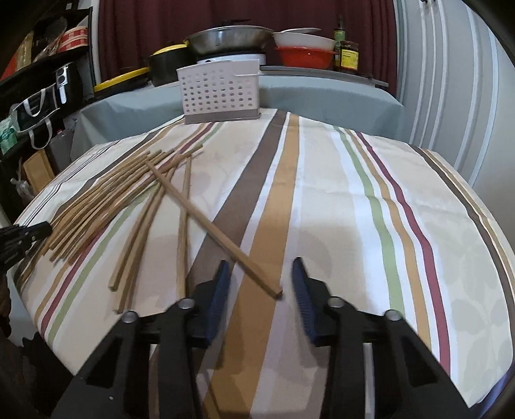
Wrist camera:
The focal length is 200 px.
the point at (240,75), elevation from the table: 108 mm.
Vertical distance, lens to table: 115 mm.
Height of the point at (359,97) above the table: 63 mm.
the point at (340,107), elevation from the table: 23 mm.
